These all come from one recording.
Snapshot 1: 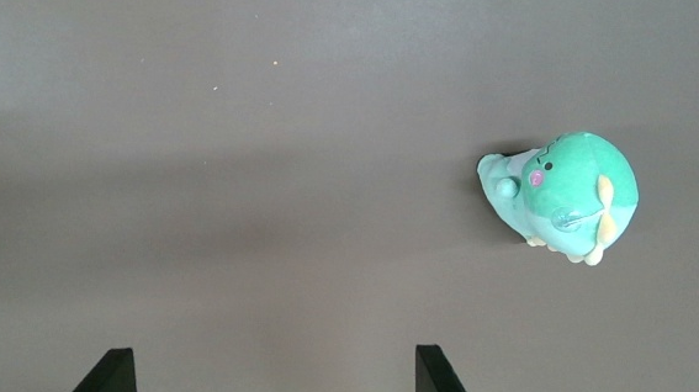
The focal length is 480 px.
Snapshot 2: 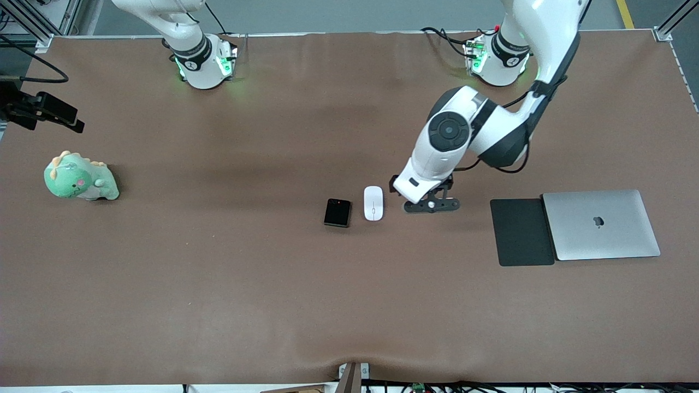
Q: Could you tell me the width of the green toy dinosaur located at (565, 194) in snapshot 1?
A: roughly 0.153m
